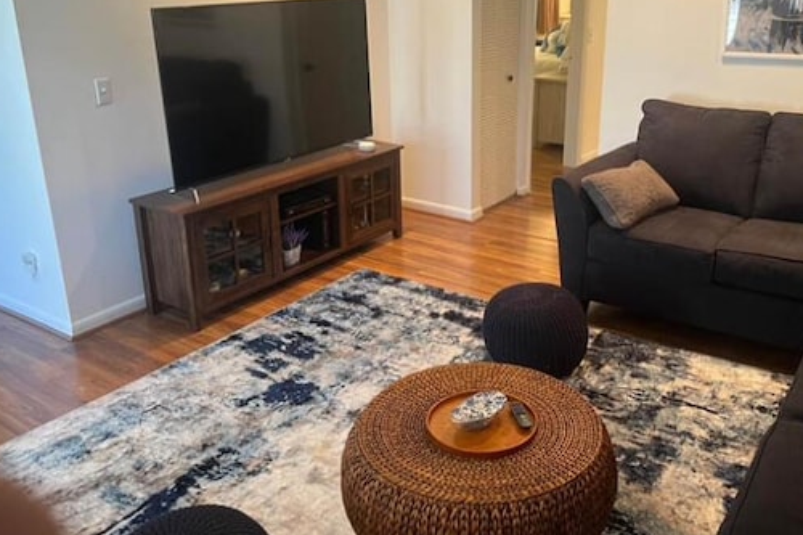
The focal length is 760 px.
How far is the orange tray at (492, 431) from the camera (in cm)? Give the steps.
Opposite edges: (425, 425), (536, 425)
Actual span: about 30.7 cm
Span in the image = 536 - 425 = 111 px
Depth = focal length * actual span / span in the image = 760 * 30.7 / 111 = 210.2 cm
